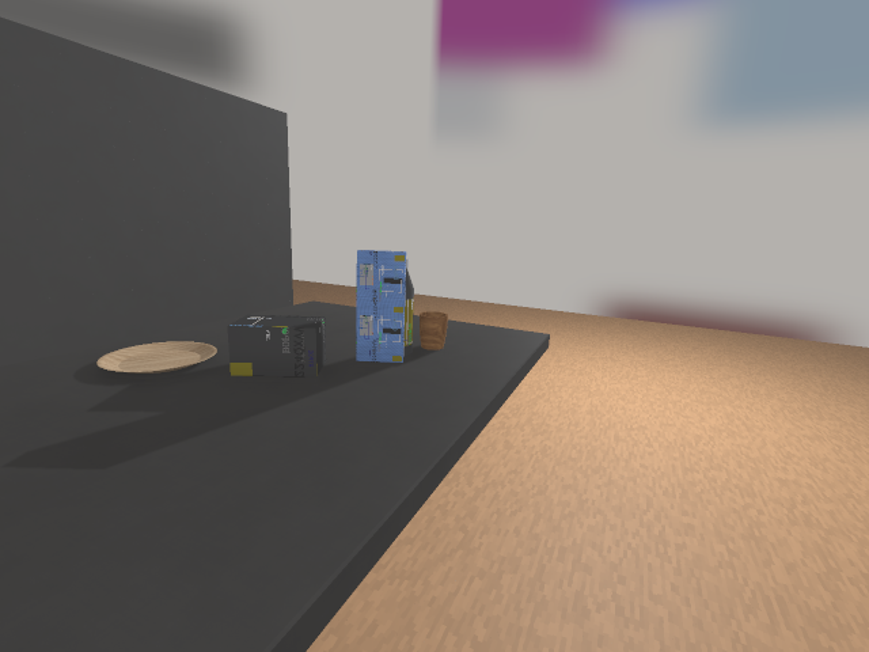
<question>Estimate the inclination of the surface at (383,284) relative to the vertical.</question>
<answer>0 deg.</answer>
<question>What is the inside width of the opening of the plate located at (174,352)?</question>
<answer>5 in.</answer>
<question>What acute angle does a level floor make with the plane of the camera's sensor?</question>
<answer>77 deg.</answer>
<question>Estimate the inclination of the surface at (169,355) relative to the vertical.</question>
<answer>88 deg.</answer>
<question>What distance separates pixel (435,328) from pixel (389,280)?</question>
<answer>5 in.</answer>
